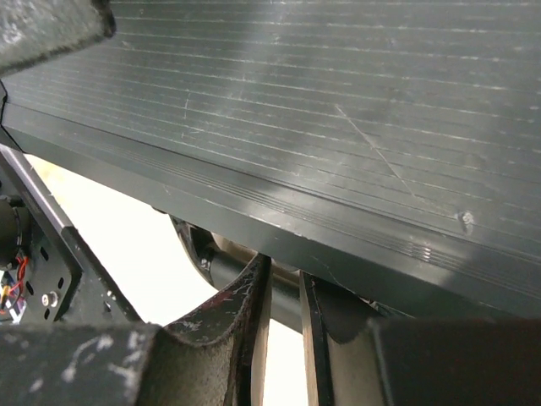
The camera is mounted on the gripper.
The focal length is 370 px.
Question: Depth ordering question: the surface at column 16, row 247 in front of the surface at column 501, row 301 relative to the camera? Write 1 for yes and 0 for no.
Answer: 0

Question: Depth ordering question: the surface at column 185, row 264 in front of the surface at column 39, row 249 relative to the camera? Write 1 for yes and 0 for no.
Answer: 1

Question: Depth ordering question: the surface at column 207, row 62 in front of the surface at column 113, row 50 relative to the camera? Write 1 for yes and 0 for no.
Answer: 1

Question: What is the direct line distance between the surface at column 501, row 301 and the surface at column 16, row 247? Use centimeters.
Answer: 38.4cm.

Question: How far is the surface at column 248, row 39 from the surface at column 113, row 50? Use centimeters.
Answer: 5.8cm.

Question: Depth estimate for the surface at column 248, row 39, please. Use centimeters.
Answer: 10.2cm.

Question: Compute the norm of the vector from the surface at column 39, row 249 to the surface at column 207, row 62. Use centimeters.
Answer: 30.1cm.

